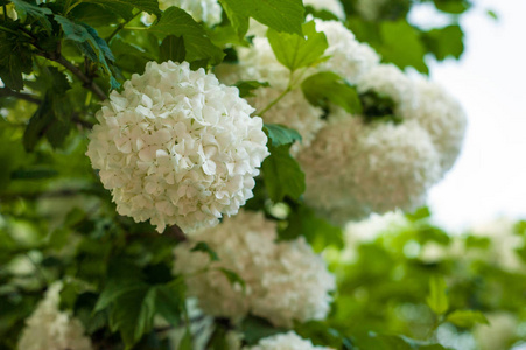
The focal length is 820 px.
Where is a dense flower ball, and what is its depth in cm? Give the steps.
Location: (177, 147)
Opposite edges: (96, 126), (257, 170)
Apparent size = sqrt((257 - 96)^2 + (170 - 126)^2) = 167 px
Actual size ≈ 7.0 cm
Distance from the camera = focal length * actual size / apparent size = 820 * 7.0 / 167 = 34.4 cm
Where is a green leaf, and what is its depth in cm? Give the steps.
Location: (188, 34)
Opposite edges: (162, 15), (221, 61)
Apparent size = sqrt((221 - 162)^2 + (61 - 15)^2) = 75 px
Actual size ≈ 3.3 cm
Distance from the camera = focal length * actual size / apparent size = 820 * 3.3 / 75 = 36.1 cm
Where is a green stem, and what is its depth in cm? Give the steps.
Location: (120, 27)
Opposite edges: (106, 40), (140, 12)
Apparent size = sqrt((140 - 106)^2 + (40 - 12)^2) = 44 px
Actual size ≈ 2.0 cm
Distance from the camera = focal length * actual size / apparent size = 820 * 2.0 / 44 = 37.3 cm
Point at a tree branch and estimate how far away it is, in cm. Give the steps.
Location: (82, 77)
Opposite edges: (47, 57), (106, 98)
Apparent size = sqrt((106 - 47)^2 + (98 - 57)^2) = 72 px
Actual size ≈ 3.4 cm
Distance from the camera = focal length * actual size / apparent size = 820 * 3.4 / 72 = 38.7 cm
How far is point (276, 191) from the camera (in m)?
0.44
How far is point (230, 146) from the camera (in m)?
0.34
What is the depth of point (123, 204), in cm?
35.2
